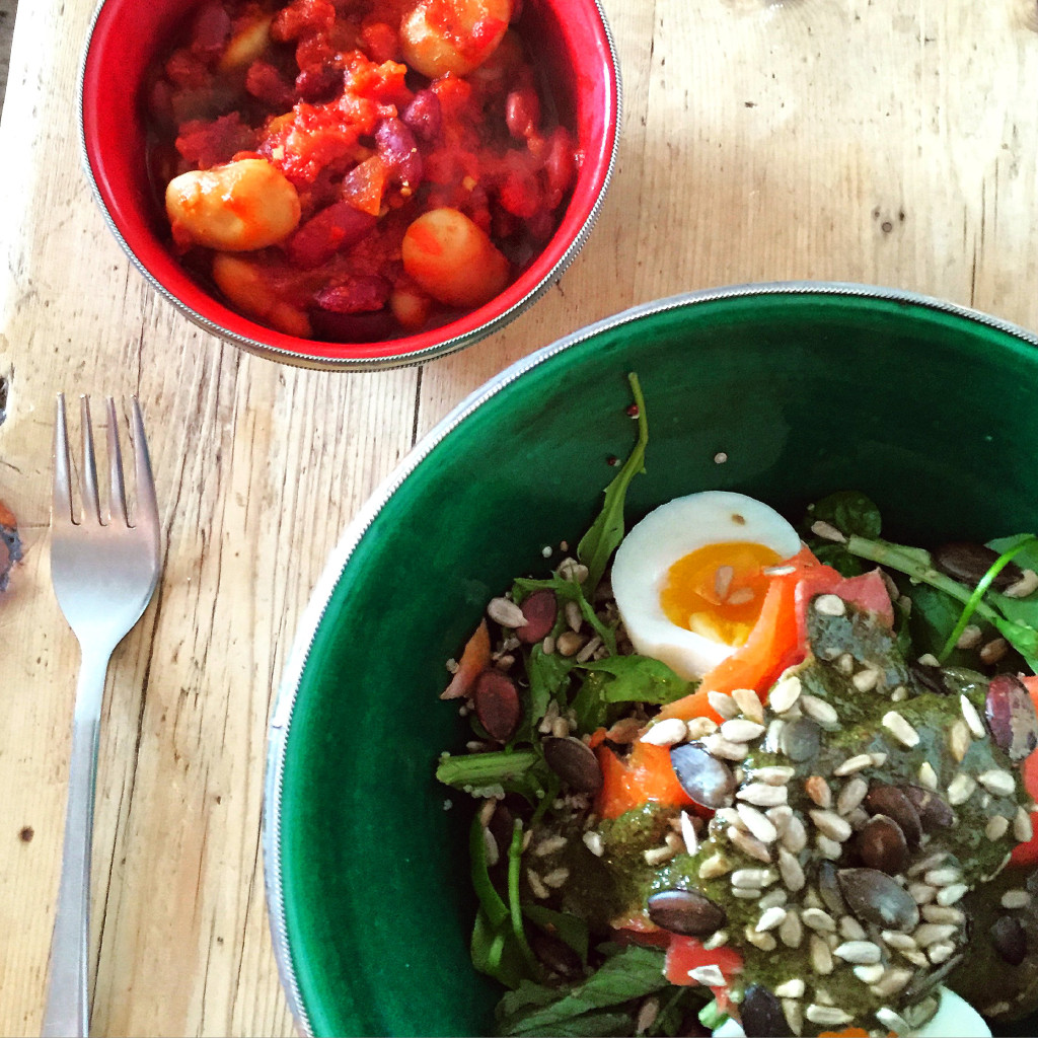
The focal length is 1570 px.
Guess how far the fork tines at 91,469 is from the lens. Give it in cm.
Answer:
38.0 centimetres or so.
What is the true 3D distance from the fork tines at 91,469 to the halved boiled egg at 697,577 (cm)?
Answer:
Just about 14.8 centimetres.
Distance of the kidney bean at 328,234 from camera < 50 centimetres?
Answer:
Yes
